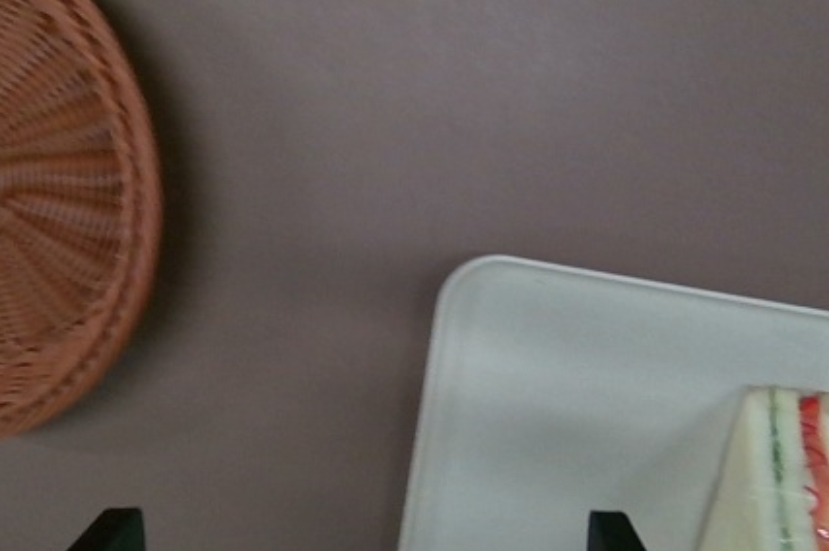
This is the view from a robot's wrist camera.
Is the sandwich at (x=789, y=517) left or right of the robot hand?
The answer is right.
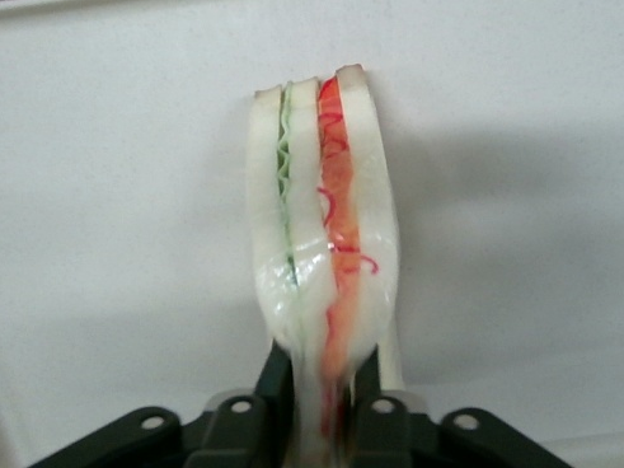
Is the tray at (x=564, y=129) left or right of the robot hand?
The answer is right.
